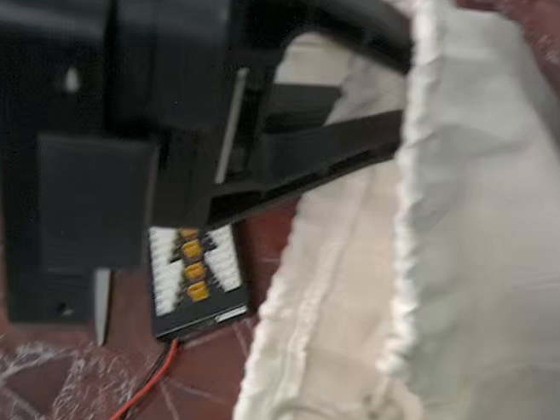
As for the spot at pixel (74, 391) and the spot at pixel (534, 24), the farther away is the spot at pixel (534, 24).
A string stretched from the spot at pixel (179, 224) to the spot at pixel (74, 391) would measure 13.1 in.
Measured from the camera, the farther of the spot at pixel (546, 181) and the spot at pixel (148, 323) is the spot at pixel (148, 323).
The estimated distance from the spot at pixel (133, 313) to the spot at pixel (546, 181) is 13.8 in.
